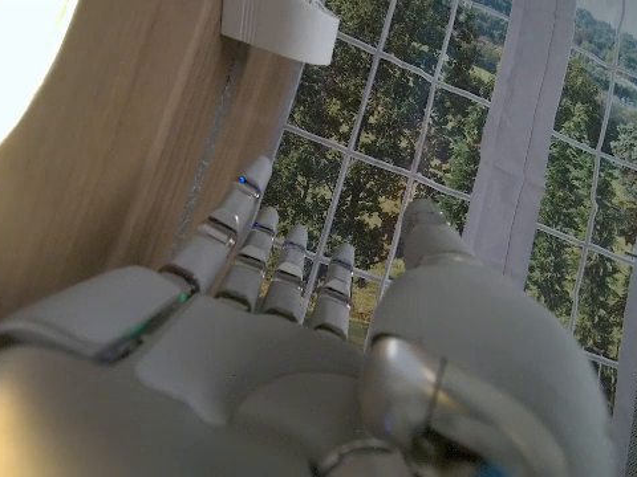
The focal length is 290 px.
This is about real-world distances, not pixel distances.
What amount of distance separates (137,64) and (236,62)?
0.492 feet

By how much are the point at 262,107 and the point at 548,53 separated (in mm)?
689

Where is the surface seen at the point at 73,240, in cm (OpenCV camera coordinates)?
(-12.7, 0.1, 14.6)

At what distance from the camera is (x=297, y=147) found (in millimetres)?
572

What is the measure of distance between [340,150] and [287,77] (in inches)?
6.05

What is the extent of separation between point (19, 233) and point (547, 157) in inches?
32.95

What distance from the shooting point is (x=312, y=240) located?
0.557 meters

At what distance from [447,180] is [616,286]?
0.421 meters

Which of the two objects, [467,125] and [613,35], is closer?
[467,125]

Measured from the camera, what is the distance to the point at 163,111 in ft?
0.626

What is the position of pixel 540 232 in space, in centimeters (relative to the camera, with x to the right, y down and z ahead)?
(46.1, -1.0, 63.8)

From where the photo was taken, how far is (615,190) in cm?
68.2

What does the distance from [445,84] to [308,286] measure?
0.485m

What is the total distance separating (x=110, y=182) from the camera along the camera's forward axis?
0.529ft

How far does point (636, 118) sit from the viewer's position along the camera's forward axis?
717 mm

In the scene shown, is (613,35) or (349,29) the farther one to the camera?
(613,35)

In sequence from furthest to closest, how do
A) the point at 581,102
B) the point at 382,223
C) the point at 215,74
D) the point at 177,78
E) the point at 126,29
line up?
the point at 581,102 > the point at 382,223 > the point at 215,74 > the point at 177,78 > the point at 126,29

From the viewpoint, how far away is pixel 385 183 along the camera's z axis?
0.594m

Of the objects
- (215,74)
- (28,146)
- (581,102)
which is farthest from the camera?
(581,102)

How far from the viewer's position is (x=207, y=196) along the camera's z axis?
12.07 inches

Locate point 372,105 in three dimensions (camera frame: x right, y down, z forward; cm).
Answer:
(10.6, -24.6, 60.6)

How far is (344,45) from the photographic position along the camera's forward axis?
611mm

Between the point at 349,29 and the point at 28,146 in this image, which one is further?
the point at 349,29
